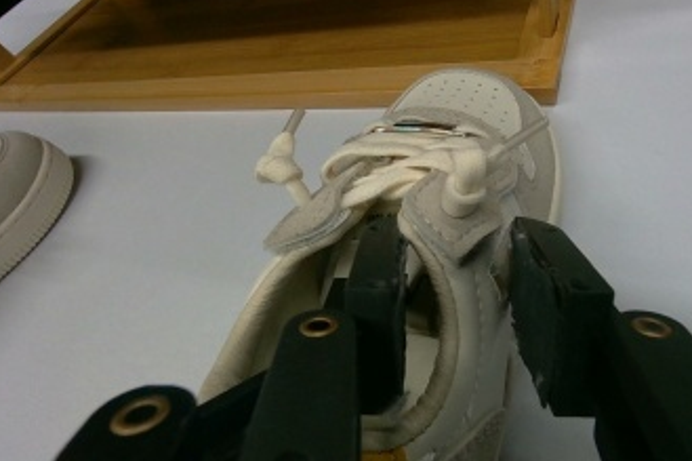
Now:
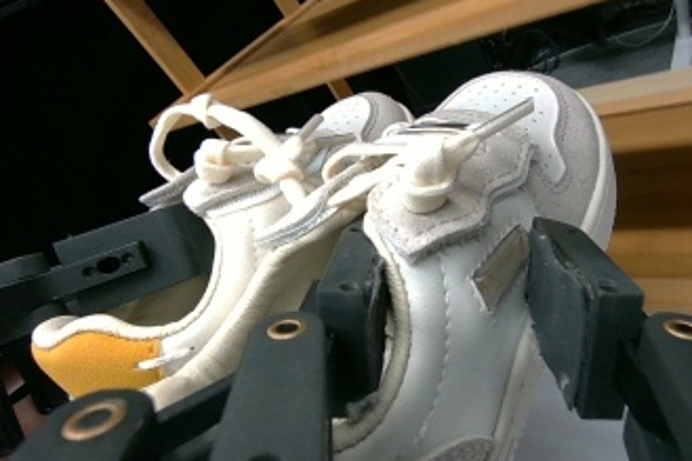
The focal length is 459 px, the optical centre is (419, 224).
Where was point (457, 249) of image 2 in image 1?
moved
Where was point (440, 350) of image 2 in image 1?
moved
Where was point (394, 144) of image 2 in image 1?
moved
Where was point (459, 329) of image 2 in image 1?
moved
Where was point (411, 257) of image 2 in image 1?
moved
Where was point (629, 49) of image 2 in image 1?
out of view
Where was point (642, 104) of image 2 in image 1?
out of view
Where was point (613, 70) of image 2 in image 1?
out of view
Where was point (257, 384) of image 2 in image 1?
on the gripper
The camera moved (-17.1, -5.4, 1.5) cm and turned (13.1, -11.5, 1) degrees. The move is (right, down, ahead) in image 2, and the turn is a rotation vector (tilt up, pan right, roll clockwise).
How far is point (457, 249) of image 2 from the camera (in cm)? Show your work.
In image 1: it moved, so can't triangulate
Estimated depth ≈ 8.9 cm
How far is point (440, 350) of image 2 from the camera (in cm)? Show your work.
In image 1: it moved, so can't triangulate
Estimated depth ≈ 8.2 cm
